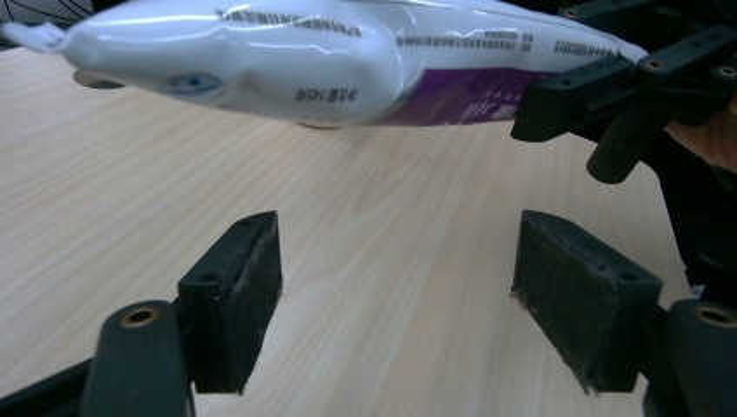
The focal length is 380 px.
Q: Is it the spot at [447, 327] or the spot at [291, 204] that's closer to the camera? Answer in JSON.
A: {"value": "spot at [447, 327]"}
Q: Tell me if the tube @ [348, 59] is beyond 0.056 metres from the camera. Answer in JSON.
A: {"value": true}
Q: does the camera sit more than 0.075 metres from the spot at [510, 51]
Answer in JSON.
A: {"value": true}
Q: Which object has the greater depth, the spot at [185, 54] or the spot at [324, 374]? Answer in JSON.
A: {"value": "spot at [324, 374]"}
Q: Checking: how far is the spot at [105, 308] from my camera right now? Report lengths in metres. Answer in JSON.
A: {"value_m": 0.19}
